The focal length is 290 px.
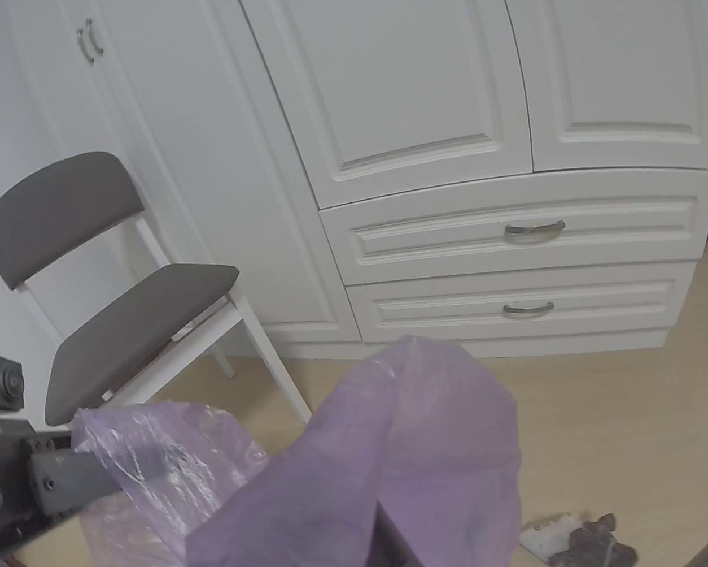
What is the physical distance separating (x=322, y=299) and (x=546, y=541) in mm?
654

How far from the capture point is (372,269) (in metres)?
0.630

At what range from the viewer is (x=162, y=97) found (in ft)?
1.618

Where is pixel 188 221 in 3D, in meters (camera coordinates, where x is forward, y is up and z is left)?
(0.670, 0.166, 0.417)

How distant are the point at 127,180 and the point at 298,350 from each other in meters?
0.671

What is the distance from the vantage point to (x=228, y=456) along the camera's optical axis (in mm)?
120

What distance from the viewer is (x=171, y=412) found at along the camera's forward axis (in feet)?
0.381

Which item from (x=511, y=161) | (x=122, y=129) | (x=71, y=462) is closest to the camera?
(x=71, y=462)

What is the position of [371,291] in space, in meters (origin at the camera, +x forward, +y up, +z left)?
(0.666, -0.018, -0.041)

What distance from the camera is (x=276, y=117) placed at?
0.492 m

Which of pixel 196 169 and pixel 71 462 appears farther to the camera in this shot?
pixel 196 169

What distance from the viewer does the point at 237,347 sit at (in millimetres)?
941

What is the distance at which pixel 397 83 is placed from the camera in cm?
42.6

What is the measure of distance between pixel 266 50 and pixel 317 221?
1.107 feet

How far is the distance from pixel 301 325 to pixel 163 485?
0.701 meters

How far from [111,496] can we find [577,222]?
0.664 m

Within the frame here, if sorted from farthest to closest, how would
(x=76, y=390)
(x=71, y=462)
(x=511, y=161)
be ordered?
1. (x=511, y=161)
2. (x=76, y=390)
3. (x=71, y=462)

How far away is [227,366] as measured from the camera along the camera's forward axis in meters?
0.881

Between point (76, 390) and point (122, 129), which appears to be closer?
point (76, 390)

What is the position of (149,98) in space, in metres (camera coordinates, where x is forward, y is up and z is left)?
(0.496, 0.426, 0.435)

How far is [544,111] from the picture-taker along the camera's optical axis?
0.392 metres

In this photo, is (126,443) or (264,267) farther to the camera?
(264,267)

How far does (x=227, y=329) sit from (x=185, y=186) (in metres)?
0.388
